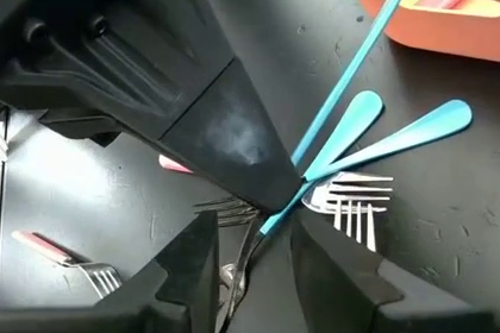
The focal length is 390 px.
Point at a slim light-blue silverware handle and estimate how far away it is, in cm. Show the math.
Pixel: (364, 108)
Opposite edges: (319, 168), (375, 93)
Size in pixels = sqrt((375 - 319)**2 + (168 - 93)**2) = 94 px
True size ~ 5.8 cm
Depth = focal length * true size / size in pixels = 390 * 5.8 / 94 = 24.1 cm
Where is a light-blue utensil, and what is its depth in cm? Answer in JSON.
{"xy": [449, 118], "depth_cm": 20.9}
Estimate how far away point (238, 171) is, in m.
0.097
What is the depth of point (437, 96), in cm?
21.9
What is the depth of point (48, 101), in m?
0.096
